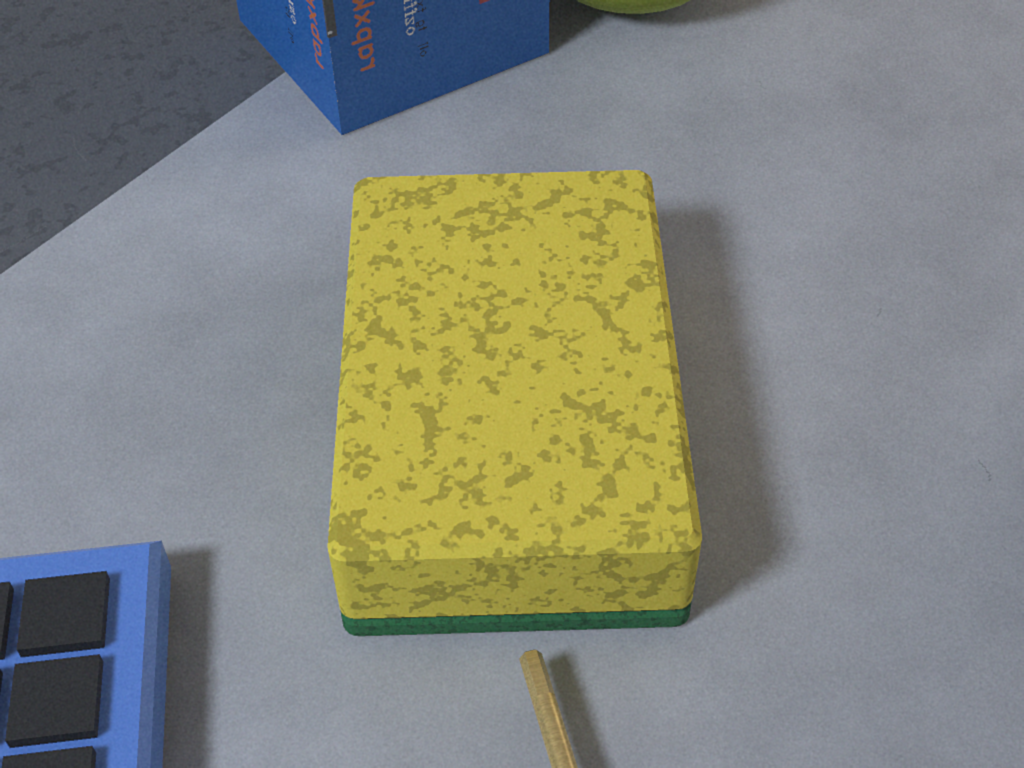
- depth check: pixel (483, 742) vs pixel (339, 261), which is farther
- pixel (339, 261)
- From where this photo was taken, how far away is the sponge seen at (510, 410)? A rough figure will do.
- 0.28 m
- How far are the sponge seen at (510, 410) and pixel (483, 742) from each other? A rough figure will do.
- 0.07 m
- How far does the camera sit from pixel (420, 166)? A rough figure will do.
- 0.38 m
- Estimate depth: pixel (452, 611). A rough figure will do.
- 0.28 m
- Which one is more in the foreground, pixel (601, 179) or pixel (696, 534)?
- pixel (696, 534)
- Does the gap between the lens and pixel (564, 251) exceed 0.6 m?
- no
